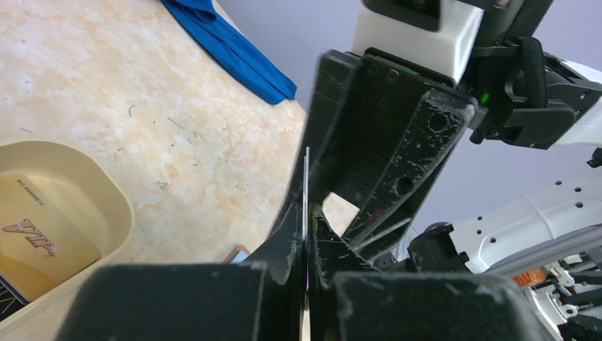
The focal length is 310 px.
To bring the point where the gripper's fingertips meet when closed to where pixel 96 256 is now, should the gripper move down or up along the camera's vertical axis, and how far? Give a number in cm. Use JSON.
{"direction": "down", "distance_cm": 4.7}

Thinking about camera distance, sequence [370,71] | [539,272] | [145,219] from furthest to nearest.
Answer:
[539,272], [145,219], [370,71]

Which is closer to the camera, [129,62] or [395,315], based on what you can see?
[395,315]

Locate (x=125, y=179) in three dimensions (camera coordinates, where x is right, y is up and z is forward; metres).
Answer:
(-0.174, -0.009, 0.294)

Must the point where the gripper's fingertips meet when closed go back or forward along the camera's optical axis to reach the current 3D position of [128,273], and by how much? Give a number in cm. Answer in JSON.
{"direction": "back", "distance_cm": 11.6}

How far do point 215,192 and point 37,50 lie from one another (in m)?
0.225

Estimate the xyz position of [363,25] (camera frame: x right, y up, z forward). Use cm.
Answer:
(2.9, 7.3, 15.5)

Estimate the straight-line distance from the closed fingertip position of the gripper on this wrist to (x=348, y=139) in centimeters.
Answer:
5.2

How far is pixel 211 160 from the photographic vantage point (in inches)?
15.63

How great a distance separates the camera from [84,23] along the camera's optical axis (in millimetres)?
367

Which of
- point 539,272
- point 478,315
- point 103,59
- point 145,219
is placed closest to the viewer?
point 478,315

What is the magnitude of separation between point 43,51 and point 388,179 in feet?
1.191

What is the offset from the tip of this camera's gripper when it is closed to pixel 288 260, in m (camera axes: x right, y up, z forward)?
(-0.005, -0.004, -0.068)

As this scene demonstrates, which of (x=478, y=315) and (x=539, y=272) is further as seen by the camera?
(x=539, y=272)

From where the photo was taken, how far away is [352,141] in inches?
6.89

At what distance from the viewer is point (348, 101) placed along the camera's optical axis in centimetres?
15.8

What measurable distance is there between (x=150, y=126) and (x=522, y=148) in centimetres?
71.9

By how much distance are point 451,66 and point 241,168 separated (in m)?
0.337

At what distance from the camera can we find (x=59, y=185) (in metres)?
0.248

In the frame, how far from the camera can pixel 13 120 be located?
249 millimetres

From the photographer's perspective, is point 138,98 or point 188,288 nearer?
point 188,288

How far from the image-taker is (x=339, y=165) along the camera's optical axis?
0.606 ft

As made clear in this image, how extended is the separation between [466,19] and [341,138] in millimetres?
80

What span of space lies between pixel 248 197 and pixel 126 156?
0.155 m

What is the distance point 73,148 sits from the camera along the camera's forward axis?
0.230 meters

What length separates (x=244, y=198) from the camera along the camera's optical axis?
15.83 inches

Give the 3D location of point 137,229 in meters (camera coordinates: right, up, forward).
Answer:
(-0.153, -0.053, 0.276)
